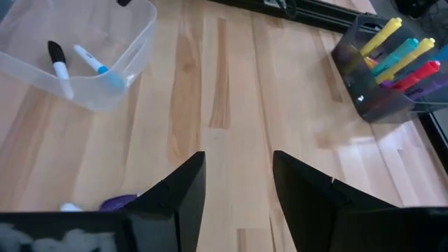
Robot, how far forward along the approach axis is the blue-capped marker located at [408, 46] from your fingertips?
approx. 0.262m
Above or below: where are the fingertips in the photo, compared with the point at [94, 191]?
above
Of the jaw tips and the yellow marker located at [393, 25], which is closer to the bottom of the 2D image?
the jaw tips
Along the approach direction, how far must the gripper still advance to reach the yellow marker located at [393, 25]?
approx. 0.300m
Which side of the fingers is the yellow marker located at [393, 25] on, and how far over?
0.262m right
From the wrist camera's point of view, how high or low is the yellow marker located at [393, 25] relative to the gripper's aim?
0.078m up
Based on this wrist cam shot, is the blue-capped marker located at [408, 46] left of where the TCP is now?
no
